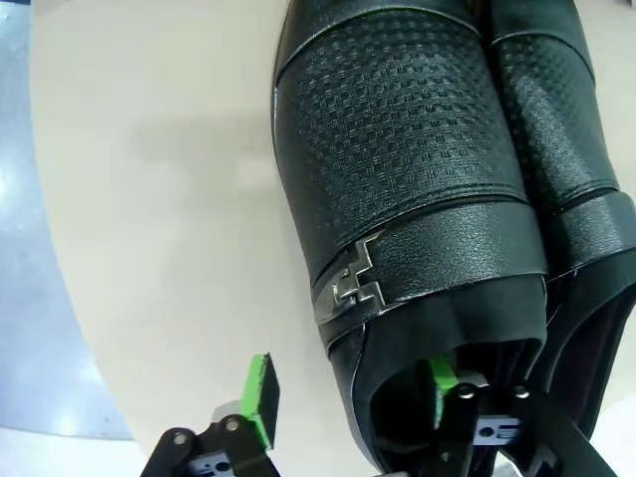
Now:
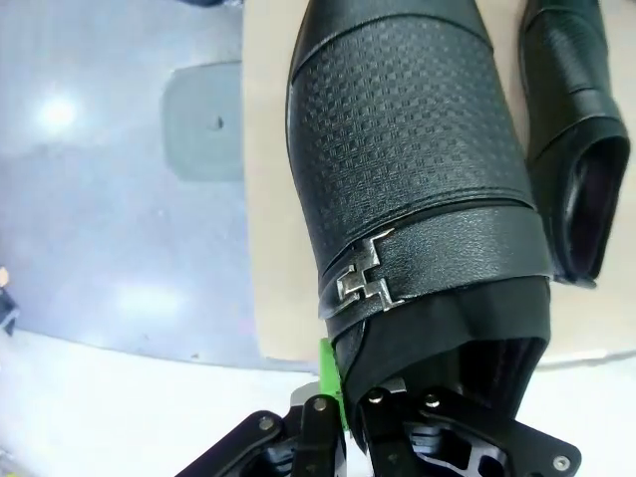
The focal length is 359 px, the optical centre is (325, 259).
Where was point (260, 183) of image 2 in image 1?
[112, 368]
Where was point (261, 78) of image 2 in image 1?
[67, 234]
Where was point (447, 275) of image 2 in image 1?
moved
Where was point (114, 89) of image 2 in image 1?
[23, 170]
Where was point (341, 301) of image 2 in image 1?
on the gripper
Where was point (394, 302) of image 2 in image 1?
moved
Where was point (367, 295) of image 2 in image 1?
moved
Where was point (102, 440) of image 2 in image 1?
out of view
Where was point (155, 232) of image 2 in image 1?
hidden
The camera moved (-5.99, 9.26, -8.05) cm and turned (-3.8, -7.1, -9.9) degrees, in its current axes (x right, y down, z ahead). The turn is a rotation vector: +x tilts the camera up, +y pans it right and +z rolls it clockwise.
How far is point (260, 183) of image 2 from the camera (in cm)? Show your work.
Same point in image 1: (112, 368)
Lens distortion: too large to triangulate
Estimated depth ≈ 28.2 cm
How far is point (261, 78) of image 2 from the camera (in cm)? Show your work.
Same point in image 1: (67, 234)
Lens distortion: too large to triangulate
Estimated depth ≈ 24.6 cm
